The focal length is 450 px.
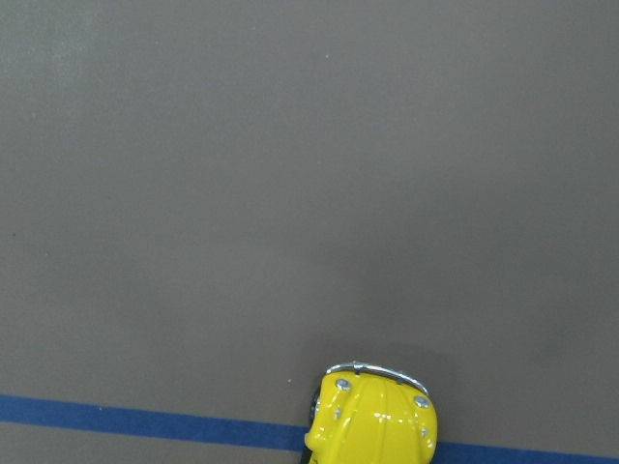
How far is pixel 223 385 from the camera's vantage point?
0.183 meters

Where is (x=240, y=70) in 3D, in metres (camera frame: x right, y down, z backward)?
(-0.031, -0.073, -0.199)

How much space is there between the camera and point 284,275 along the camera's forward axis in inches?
7.52

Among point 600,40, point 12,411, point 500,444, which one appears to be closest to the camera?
point 12,411

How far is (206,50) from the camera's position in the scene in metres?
0.198

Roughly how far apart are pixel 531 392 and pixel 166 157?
189 millimetres

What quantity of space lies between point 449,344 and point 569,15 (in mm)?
172

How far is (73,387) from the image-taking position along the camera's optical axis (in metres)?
0.177

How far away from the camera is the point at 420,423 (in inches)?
6.62

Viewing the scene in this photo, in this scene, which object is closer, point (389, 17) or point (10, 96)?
point (10, 96)

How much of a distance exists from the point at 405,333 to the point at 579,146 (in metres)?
0.123

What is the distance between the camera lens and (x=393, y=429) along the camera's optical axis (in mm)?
164

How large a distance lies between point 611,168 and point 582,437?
0.125m

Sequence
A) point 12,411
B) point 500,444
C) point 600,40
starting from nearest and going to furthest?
point 12,411, point 500,444, point 600,40

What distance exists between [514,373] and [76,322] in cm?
18.6

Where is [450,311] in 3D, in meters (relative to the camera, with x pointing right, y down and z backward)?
(0.062, 0.034, -0.197)

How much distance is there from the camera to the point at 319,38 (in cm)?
20.5

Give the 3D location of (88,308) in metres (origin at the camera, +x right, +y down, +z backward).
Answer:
(-0.089, 0.030, -0.181)

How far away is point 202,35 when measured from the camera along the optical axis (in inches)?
7.82

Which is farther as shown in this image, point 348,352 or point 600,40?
point 600,40

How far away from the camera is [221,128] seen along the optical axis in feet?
0.640

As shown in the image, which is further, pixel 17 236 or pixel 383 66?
pixel 383 66

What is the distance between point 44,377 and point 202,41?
15.5cm
